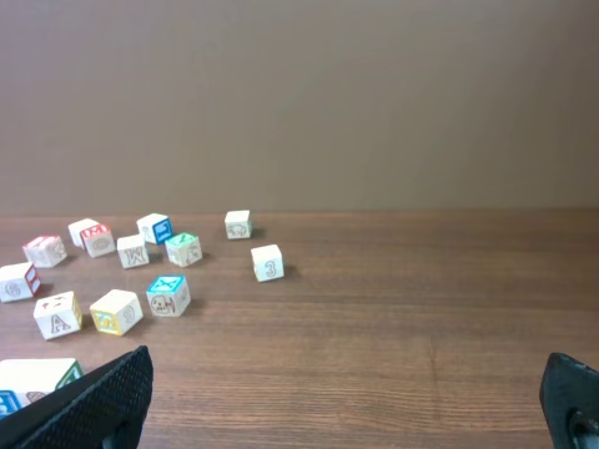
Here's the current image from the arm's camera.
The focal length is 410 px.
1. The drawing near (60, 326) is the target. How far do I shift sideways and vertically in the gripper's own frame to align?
You'd move 27 centimeters left and 17 centimeters down.
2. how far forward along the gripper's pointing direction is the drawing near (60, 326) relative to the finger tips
It's 23 centimeters.
